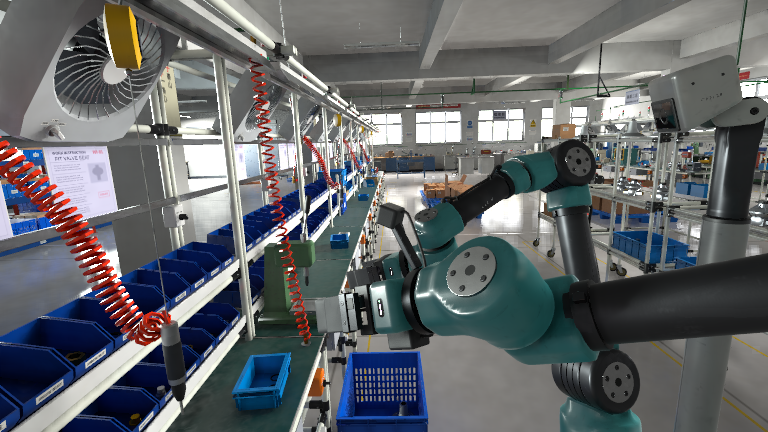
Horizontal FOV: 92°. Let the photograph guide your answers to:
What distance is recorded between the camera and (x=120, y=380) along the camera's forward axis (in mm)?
1037

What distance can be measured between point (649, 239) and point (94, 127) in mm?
3489

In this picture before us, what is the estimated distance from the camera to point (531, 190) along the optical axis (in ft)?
2.752

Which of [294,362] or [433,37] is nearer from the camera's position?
[294,362]

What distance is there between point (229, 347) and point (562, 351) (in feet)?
4.293

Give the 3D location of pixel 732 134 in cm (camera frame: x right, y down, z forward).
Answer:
(47.0, -11.0, 50.1)

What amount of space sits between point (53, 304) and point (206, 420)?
3991mm

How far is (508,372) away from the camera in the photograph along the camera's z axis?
8.093 feet

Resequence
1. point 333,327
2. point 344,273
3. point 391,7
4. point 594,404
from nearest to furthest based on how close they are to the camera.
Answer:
point 333,327
point 594,404
point 344,273
point 391,7

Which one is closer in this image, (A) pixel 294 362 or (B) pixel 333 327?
(B) pixel 333 327

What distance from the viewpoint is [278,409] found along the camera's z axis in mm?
1130

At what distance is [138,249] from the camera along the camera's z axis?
10.950 feet

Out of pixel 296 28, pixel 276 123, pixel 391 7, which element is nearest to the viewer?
pixel 391 7

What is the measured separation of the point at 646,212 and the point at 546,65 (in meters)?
4.162

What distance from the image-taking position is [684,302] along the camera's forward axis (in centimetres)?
28.1

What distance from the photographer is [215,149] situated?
62.220ft

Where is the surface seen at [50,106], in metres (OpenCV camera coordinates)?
(-0.716, -0.235, 0.798)

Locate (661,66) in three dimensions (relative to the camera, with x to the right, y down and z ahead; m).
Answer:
(6.452, -3.476, 8.640)

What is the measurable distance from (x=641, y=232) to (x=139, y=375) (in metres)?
3.974

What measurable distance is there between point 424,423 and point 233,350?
0.860 m

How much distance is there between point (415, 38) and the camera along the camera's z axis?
765.7 centimetres

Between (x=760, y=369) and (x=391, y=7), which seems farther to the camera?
(x=391, y=7)

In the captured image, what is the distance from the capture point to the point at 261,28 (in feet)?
19.818
